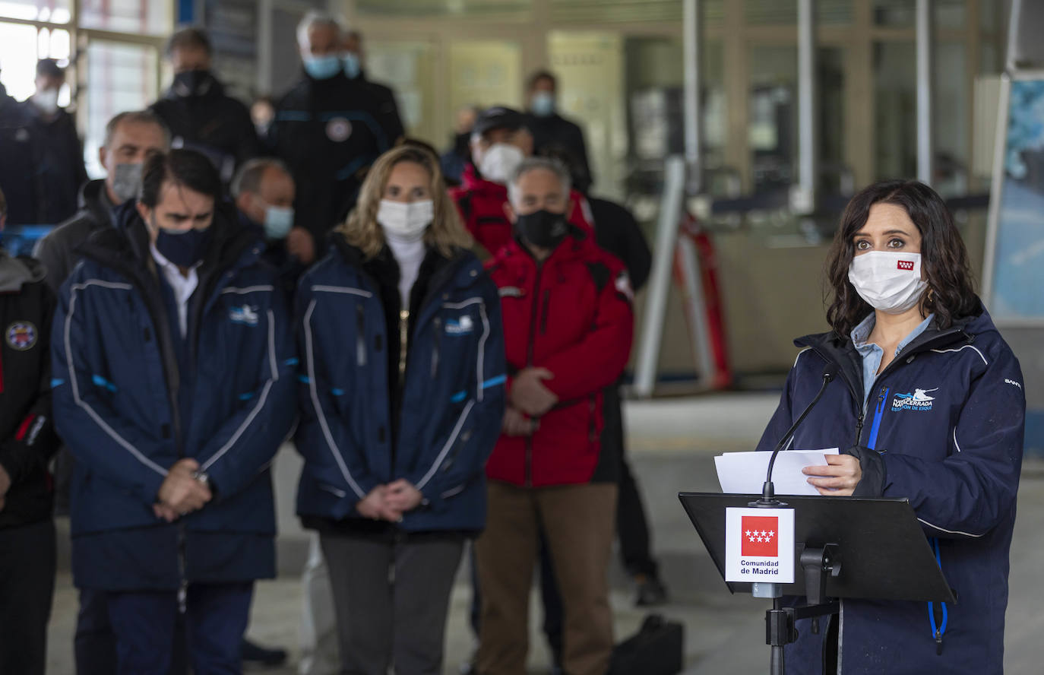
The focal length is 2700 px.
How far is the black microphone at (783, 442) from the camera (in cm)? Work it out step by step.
Edges: (828, 365), (765, 506)
Actual size parallel to the image plane ≈ 24.3 cm
Apparent size = √((828 - 765)² + (506 - 365)²) = 154 px
Depth = focal length × actual size / apparent size = 2700 × 24.3 / 154 = 426.0 cm
